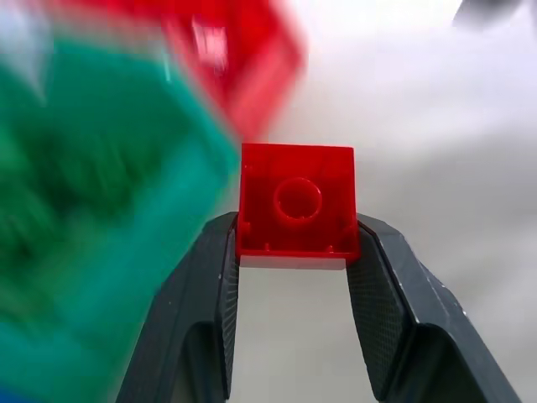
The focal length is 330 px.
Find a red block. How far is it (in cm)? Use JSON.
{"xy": [297, 207], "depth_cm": 9.6}
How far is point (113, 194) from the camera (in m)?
0.170
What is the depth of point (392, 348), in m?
0.063
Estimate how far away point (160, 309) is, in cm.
6.2
